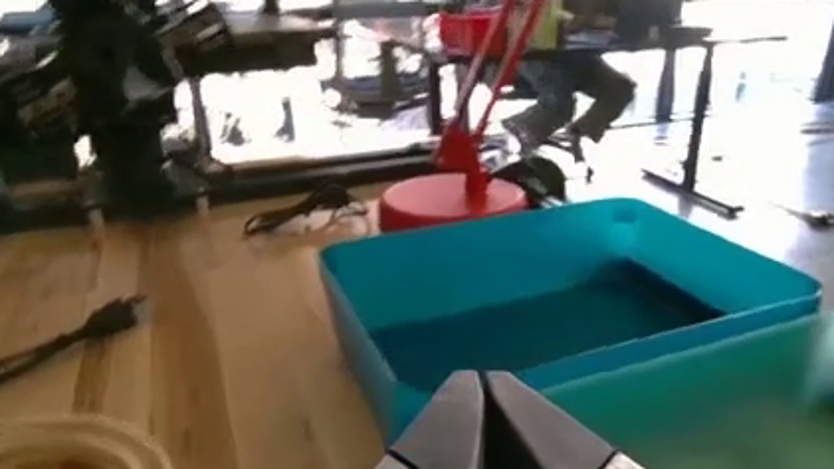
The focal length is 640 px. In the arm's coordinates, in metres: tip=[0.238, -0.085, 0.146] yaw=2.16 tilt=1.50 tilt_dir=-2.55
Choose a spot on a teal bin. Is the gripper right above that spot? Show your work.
Teal bin: pixel (827, 422)
Where the gripper would land: below the image
Error right in the image ≈ 0.202 m
Error up in the image ≈ 0.193 m
Image right, in the arm's axes = (cos(yaw), sin(yaw)) = (cos(2.16), sin(2.16)) = (-0.556, 0.831)
Image up, in the arm's axes = (-sin(yaw), cos(yaw)) = (-0.831, -0.556)
Move = error right · image right + error up · image up = 0.202 · (-0.556, 0.831) + 0.193 · (-0.831, -0.556) = (-0.273, 0.061) m
New position = tip + move = (0.238, -0.085) + (-0.273, 0.061) = (-0.035, -0.024) m
Length of the move = √((-0.273)² + 0.061²) = 0.280 m
Lined up (within 0.02 m)? 0.280 ≥ 0.02, so no
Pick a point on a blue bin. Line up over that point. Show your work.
Blue bin: pixel (559, 293)
Where the gripper would land: below the image
Error right in the image ≈ 0.087 m
Error up in the image ≈ 0.359 m
Image right, in the arm's axes = (cos(yaw), sin(yaw)) = (cos(2.16), sin(2.16)) = (-0.556, 0.831)
Image up, in the arm's axes = (-sin(yaw), cos(yaw)) = (-0.831, -0.556)
Move = error right · image right + error up · image up = 0.087 · (-0.556, 0.831) + 0.359 · (-0.831, -0.556) = (-0.347, -0.127) m
New position = tip + move = (0.238, -0.085) + (-0.347, -0.127) = (-0.109, -0.212) m
Length of the move = √((-0.347)² + (-0.127)²) = 0.370 m
Lined up before the move (within 0.02 m)? 0.370 ≥ 0.02, so no
